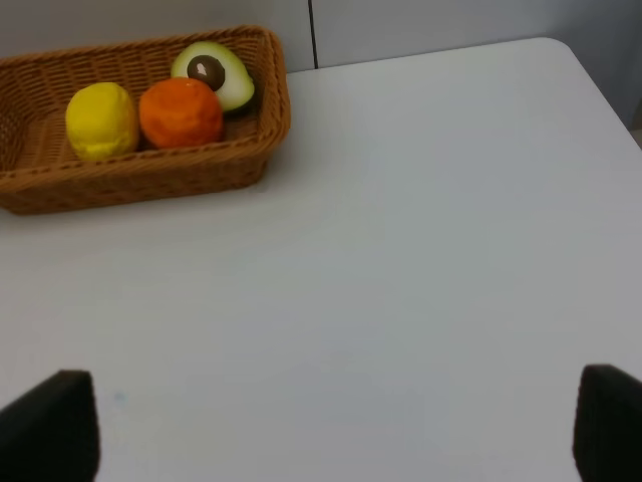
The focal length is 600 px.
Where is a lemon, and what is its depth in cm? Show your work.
Location: (101, 121)
Edge pixels: (66, 126), (136, 115)
Size in pixels = √((136 − 66)² + (126 − 115)²) = 71 px
Actual size ≈ 5.9 cm
Distance = focal length × actual size ÷ size in pixels = 600 × 5.9 ÷ 71 = 49.9 cm
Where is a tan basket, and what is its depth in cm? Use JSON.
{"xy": [131, 181], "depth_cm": 51.2}
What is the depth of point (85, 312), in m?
0.47
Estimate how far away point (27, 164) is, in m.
0.58
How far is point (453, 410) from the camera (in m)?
0.39
